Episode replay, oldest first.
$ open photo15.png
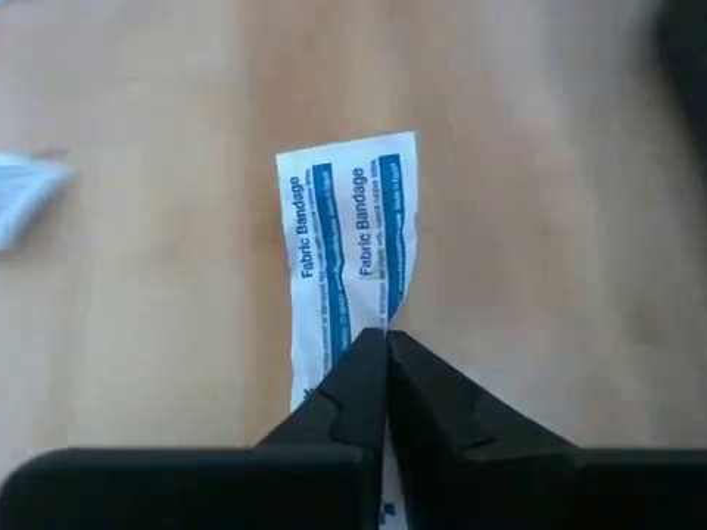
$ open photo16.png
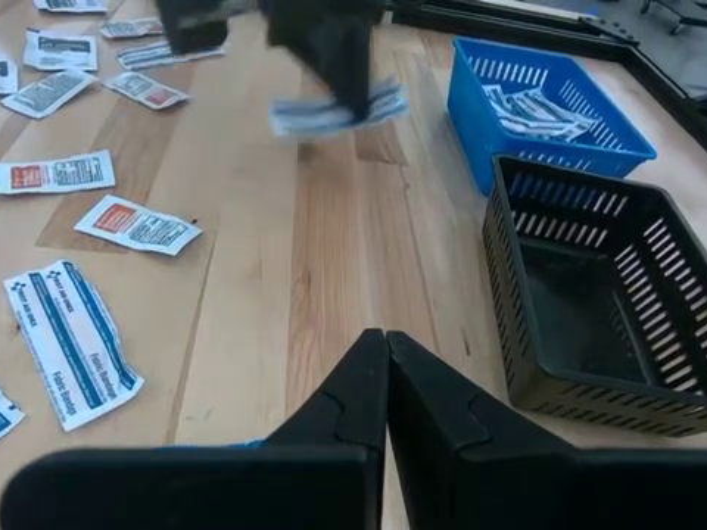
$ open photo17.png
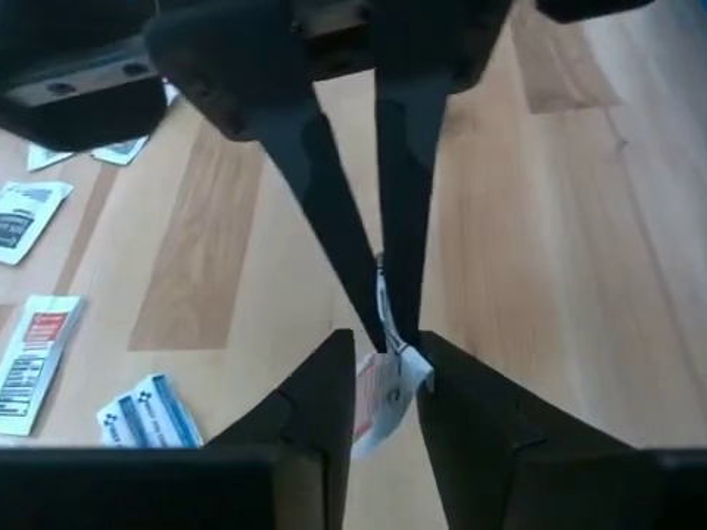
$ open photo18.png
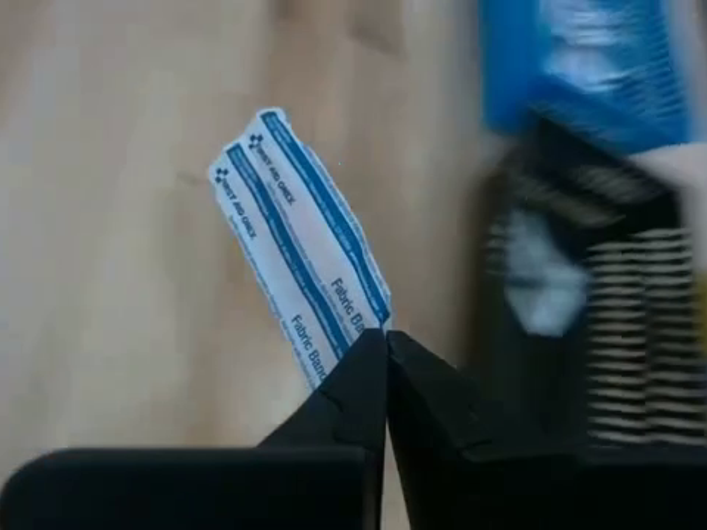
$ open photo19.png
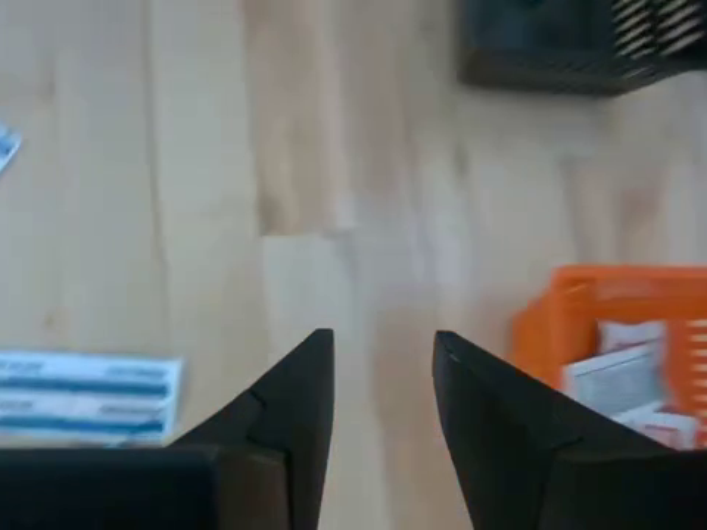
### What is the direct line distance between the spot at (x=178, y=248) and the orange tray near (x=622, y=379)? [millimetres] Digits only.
210

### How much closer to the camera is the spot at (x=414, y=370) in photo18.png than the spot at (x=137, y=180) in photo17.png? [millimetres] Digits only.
177

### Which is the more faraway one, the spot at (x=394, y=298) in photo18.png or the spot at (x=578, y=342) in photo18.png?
spot at (x=578, y=342) in photo18.png

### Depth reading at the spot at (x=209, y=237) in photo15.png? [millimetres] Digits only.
123

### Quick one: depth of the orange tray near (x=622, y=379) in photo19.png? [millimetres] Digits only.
221

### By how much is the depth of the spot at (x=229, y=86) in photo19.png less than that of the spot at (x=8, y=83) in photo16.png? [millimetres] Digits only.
99

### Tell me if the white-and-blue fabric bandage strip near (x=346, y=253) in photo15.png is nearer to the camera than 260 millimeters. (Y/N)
Y

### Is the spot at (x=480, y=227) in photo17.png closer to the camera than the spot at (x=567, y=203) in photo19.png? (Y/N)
Y

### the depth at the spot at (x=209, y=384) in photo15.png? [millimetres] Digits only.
109

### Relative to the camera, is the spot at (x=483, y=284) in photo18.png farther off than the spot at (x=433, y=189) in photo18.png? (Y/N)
N

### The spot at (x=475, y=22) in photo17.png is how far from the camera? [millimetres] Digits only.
104

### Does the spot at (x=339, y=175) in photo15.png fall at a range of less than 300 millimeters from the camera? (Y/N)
Y

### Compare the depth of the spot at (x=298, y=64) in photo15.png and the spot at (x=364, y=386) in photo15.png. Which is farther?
spot at (x=298, y=64) in photo15.png

